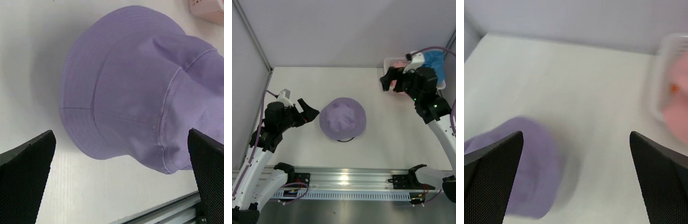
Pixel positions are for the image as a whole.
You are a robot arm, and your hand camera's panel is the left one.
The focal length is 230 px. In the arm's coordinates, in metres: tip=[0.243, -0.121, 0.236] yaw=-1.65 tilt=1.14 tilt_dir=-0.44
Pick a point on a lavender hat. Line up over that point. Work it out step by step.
Lavender hat: pixel (150, 88)
Going straight down, the gripper lands at: (30, 137)
Gap right in the picture: about 0.052 m
Gap up in the picture: about 0.041 m
Picture right, in the arm's axes = (cos(yaw), sin(yaw)) = (cos(-1.65), sin(-1.65)) = (-0.079, -0.997)
Picture up, in the arm's axes = (-sin(yaw), cos(yaw)) = (0.997, -0.079)
Move = gap right * picture right + gap up * picture up = 0.052 * (-0.079, -0.997) + 0.041 * (0.997, -0.079) = (0.037, -0.055) m
New position = tip + move = (0.243, -0.121) + (0.037, -0.055) = (0.280, -0.176) m
Length of the move = sqrt(0.037^2 + (-0.055)^2) = 0.066 m
Lined up before moving (within 0.02 m)? 0.066 >= 0.02, so no
